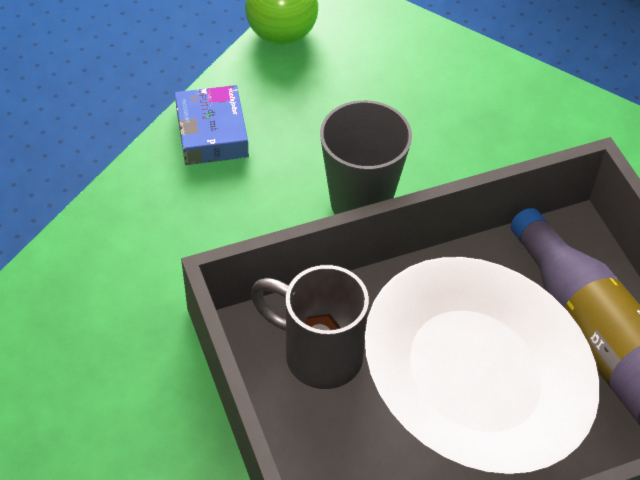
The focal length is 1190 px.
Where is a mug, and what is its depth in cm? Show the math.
Position in the image: (313, 346)
Edges: (304, 271), (331, 388)
Apparent span = sqrt((331 - 304)^2 + (388 - 271)^2) = 120 px
True span ≈ 10.3 cm
Depth = focal length * true span / apparent span = 1190 * 10.3 / 120 = 102.1 cm
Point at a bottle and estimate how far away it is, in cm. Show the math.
Position in the image: (589, 304)
Edges: (575, 321), (625, 289)
Apparent span = sqrt((625 - 575)^2 + (321 - 289)^2) = 59 px
True span ≈ 5.0 cm
Depth = focal length * true span / apparent span = 1190 * 5.0 / 59 = 100.8 cm
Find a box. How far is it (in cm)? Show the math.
Position in the image: (211, 125)
Edges: (179, 128), (243, 120)
Apparent span = sqrt((243 - 179)^2 + (128 - 120)^2) = 64 px
True span ≈ 6.1 cm
Depth = focal length * true span / apparent span = 1190 * 6.1 / 64 = 113.4 cm
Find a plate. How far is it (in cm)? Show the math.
Position in the image: (482, 365)
Edges: (394, 277), (569, 452)
Apparent span = sqrt((569 - 394)^2 + (452 - 277)^2) = 247 px
True span ≈ 19.0 cm
Depth = focal length * true span / apparent span = 1190 * 19.0 / 247 = 91.5 cm
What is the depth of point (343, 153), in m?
1.093
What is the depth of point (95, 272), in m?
1.058
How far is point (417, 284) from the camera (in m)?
0.956
